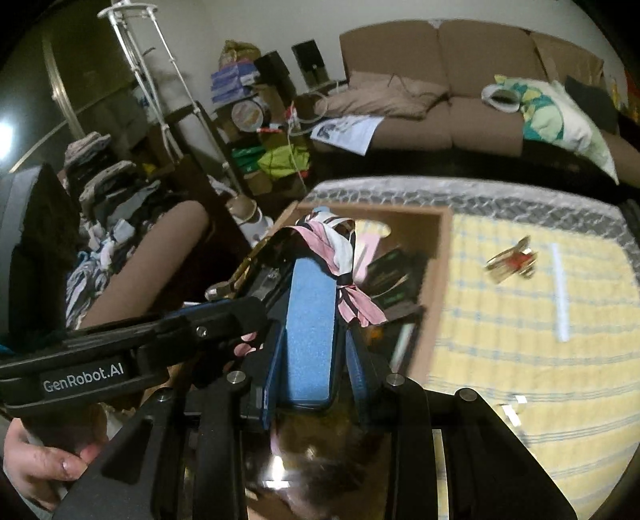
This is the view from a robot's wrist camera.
Q: Please tell me the depth of the cardboard box at (436, 288) as seen from the camera. Measure in millimeters.
A: 190
Q: Where in the image do you see a gold clip, and how far from the camera (in millimeters)?
A: (511, 260), 258 mm
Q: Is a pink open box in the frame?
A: No
Q: Estimate the camera's range to the yellow checked worktop at (520, 320). Measure in millimeters.
A: 213
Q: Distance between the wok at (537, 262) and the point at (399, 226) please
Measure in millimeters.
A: No wok visible
